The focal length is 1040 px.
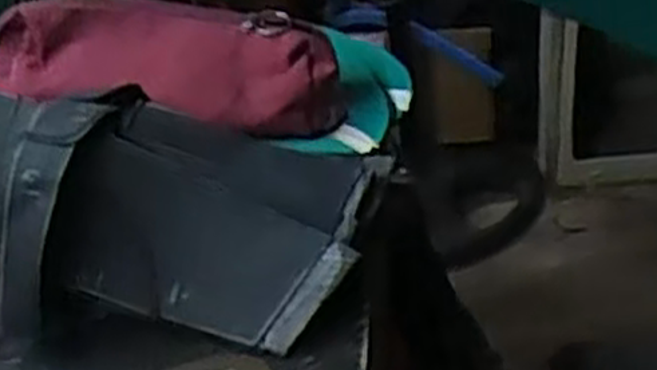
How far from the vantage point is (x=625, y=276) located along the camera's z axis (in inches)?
68.58

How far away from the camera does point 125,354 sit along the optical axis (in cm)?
59.2

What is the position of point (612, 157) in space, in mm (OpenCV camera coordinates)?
(538, -53, 1938)

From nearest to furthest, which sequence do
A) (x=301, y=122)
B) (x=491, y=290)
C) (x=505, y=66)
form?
(x=301, y=122) → (x=491, y=290) → (x=505, y=66)

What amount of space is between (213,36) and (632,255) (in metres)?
1.200

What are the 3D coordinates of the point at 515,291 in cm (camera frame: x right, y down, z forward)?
(32.0, 18.2, 175.8)

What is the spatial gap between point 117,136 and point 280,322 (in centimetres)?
13.2

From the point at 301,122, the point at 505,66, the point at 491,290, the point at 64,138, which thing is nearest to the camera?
the point at 64,138

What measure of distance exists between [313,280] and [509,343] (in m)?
1.242

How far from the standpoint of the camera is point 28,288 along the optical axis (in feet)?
1.879

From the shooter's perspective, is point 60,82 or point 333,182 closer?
point 333,182

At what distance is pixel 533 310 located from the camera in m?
1.759

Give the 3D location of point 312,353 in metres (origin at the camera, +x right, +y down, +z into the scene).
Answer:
(-0.008, 0.091, 0.566)

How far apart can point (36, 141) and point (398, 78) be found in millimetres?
321

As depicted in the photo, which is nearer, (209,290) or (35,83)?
(209,290)

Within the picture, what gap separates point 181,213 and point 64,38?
23.8 cm

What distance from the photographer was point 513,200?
6.398 ft

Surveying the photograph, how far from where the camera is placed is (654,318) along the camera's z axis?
174.1 cm

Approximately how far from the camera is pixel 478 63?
6.514 feet

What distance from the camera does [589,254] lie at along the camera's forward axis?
5.804ft

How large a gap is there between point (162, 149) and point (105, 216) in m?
0.047

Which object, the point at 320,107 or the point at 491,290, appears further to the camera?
the point at 491,290

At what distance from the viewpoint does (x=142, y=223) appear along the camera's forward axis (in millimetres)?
582
